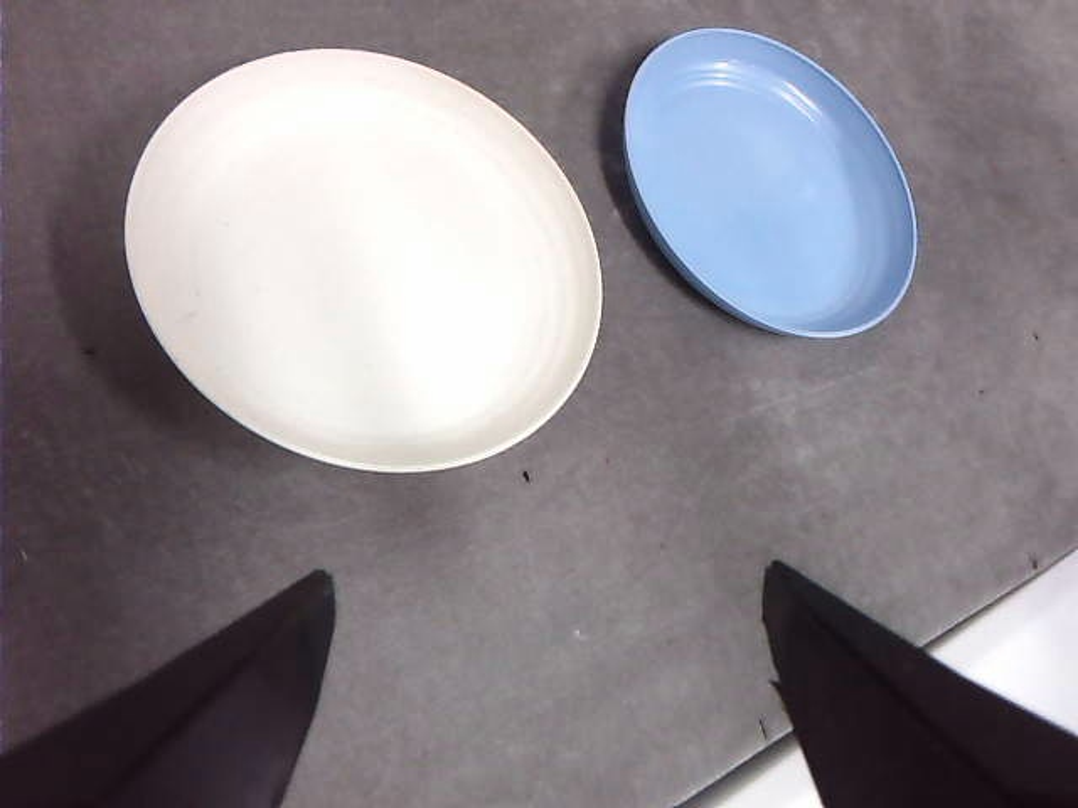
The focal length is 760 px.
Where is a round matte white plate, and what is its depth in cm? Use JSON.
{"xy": [364, 260], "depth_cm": 35.1}
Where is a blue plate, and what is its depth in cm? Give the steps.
Pixel: (768, 184)
Endpoints: (644, 61), (892, 309)
Apparent size = sqrt((892 - 644)^2 + (309 - 61)^2) = 351 px
True size ≈ 20.1 cm
Distance = focal length * true size / apparent size = 760 * 20.1 / 351 = 43.5 cm
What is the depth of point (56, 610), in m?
0.27
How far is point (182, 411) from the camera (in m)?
0.30
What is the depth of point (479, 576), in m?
0.33
